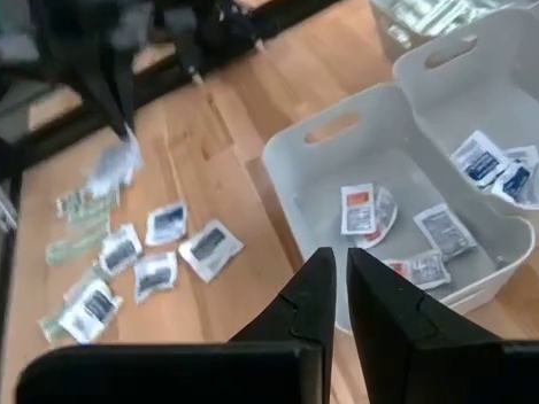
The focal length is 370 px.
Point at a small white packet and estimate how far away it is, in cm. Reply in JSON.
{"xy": [448, 237], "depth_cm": 31.1}
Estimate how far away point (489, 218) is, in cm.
27.4
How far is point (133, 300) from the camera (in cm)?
37.7
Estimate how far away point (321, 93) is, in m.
0.47
